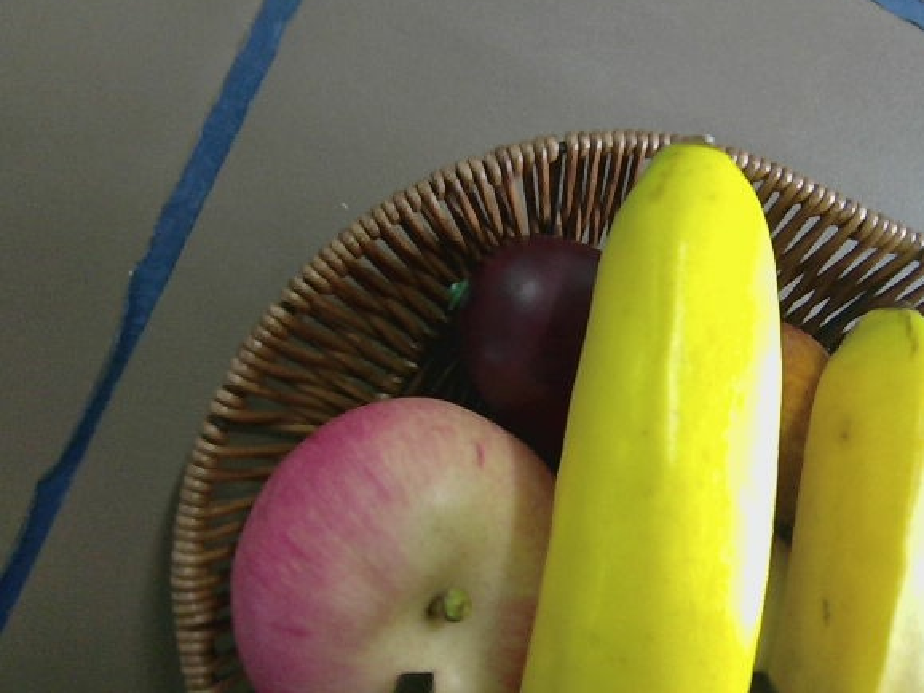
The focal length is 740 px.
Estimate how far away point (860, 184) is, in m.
0.252
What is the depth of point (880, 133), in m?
0.253
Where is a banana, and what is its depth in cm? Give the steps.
Pixel: (658, 558)
Endpoints: (570, 412), (776, 447)
Size in pixels = √((776 - 570)² + (447 - 412)²) = 209 px
True size ≈ 3.9 cm
Depth = focal length · true size / size in pixels = 740 · 3.9 / 209 = 13.8 cm
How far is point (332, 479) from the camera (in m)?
0.153
